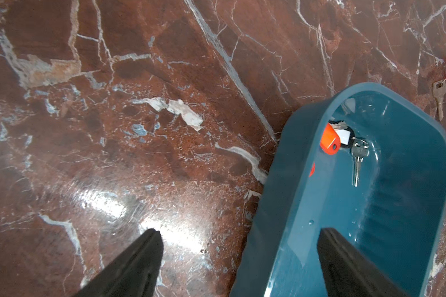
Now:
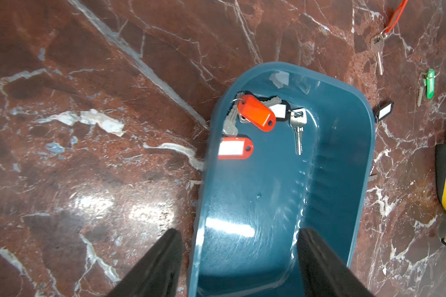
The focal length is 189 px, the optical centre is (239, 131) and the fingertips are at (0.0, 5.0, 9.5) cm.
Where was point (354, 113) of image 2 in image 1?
[429, 148]
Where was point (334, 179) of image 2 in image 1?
[392, 219]
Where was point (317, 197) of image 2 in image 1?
[371, 237]
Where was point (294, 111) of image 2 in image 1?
[358, 140]
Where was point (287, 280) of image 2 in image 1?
out of view
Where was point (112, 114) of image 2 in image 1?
[195, 108]
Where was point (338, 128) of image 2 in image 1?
[404, 165]
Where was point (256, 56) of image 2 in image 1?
[328, 79]
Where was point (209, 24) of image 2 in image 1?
[293, 42]
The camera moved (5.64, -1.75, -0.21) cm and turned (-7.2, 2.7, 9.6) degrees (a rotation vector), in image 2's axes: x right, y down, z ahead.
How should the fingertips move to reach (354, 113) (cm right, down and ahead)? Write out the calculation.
Same point in image 1: (429, 148)
Lens distortion: small
Corrected for the turn = (429, 148) rotated by (7.2, -2.7, -9.6) degrees = (411, 94)
Disparity in x = 411 - 354 = 57 px
Pixels from centre = 411 - 239 = 172 px
Depth = (focal length * move right - pixels from centre * move ahead) / disparity = (189 * 5.64 - 172 * (-0.21)) / 57 = (1065.96 - (-36.12)) / 57 = 1102.08 / 57 = 19.3 cm
Right of the camera = (x - centre x) * depth / focal length = (354 - 239) * 19.3 / 189 = 11.7 cm
Down from the camera = (y - centre y) * depth / focal length = (113 - 131) * 19.3 / 189 = -1.8 cm
Offset = (right, down, depth) - fingertips = (11.7, -1.8, 19.3) - (0.0, 5.0, 9.5) = (11.7, -6.8, 9.8) cm
Between the fingers? no
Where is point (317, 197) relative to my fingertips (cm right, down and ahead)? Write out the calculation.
Same point in image 1: (371, 237)
Lens distortion: small
Corrected for the turn = (371, 237) rotated by (7.2, -2.7, -9.6) degrees = (364, 185)
Disparity in x = 364 - 317 = 47 px
Pixels from centre = 364 - 239 = 125 px
Depth = (focal length * move right - pixels from centre * move ahead) / disparity = (189 * 5.64 - 125 * (-0.21)) / 47 = (1065.96 - (-26.25)) / 47 = 1092.21 / 47 = 23.2 cm
Right of the camera: about 9.6 cm
Down from the camera: about 7.6 cm
Offset = (right, down, depth) - fingertips = (9.6, 7.6, 23.2) - (0.0, 5.0, 9.5) = (9.6, 2.6, 13.7) cm
Between the fingers? no
